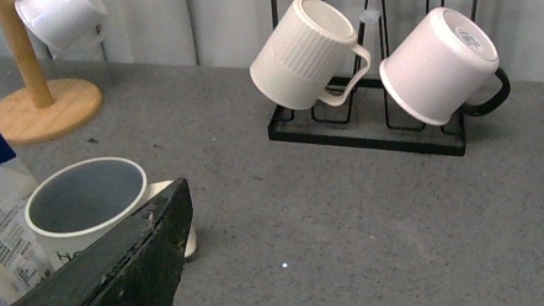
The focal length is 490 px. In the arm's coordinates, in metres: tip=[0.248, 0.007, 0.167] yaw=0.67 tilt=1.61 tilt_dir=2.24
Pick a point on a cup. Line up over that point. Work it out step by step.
Cup: pixel (84, 204)
Going straight down, the gripper lands: below the picture
Error right in the picture ≈ -0.219 m
Error up in the picture ≈ 0.216 m
Picture right, in the arm's axes = (cos(yaw), sin(yaw)) = (cos(0.67), sin(0.67)) = (0.784, 0.621)
Picture up, in the arm's axes = (-sin(yaw), cos(yaw)) = (-0.621, 0.784)
Move = error right × picture right + error up × picture up = -0.219 × (0.784, 0.621) + 0.216 × (-0.621, 0.784) = (-0.306, 0.033) m
New position = tip + move = (0.248, 0.007) + (-0.306, 0.033) = (-0.058, 0.040) m
Distance to move = √((-0.306)² + 0.033²) = 0.308 m
Lined up before the move (within 0.02 m)? 0.308 ≥ 0.02, so no
